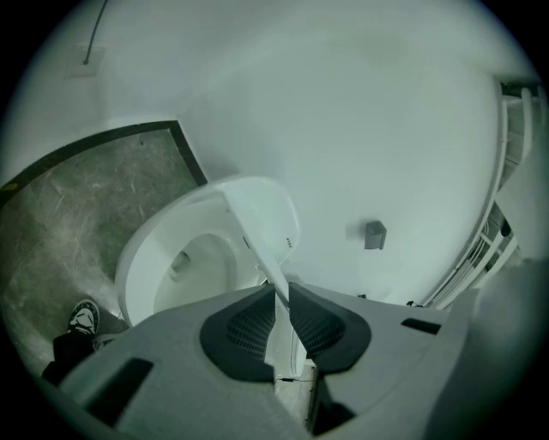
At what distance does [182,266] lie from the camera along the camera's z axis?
0.436m

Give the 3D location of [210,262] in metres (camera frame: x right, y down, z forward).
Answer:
(-0.263, 0.162, 0.452)

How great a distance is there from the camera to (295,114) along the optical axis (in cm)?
49.1

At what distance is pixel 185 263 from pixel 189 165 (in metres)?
0.607

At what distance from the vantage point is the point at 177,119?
52.6cm

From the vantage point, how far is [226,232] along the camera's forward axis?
358 mm

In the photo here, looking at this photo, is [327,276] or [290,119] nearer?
[290,119]

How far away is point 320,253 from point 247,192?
763 millimetres

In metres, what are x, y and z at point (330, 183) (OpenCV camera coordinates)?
(0.277, -0.198, 0.656)

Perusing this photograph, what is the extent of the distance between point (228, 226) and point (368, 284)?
1.494m

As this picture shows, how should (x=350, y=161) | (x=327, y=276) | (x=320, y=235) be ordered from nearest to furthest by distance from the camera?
(x=350, y=161) → (x=320, y=235) → (x=327, y=276)

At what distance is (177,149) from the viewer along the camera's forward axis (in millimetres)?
632

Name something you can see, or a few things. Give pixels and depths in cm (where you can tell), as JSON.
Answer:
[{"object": "seat", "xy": [141, 258]}, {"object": "lid", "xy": [257, 223], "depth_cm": 50.2}]

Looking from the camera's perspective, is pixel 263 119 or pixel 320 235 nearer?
pixel 263 119

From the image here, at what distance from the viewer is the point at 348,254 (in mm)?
931

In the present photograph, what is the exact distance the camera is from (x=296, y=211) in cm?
50.0

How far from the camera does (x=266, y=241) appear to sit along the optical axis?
527 mm

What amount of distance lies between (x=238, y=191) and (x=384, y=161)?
2.383 feet
